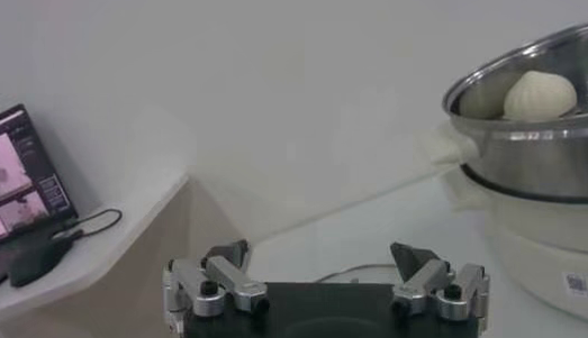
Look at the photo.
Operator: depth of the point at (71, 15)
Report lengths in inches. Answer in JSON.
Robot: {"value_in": 27.3}
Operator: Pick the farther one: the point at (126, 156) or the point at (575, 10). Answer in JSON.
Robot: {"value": "point at (126, 156)"}
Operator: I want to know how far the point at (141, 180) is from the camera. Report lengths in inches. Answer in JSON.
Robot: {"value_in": 31.3}
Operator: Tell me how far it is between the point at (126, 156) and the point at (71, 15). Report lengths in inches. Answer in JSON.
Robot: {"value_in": 11.2}
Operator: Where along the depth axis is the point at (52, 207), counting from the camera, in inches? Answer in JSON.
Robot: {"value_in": 30.9}
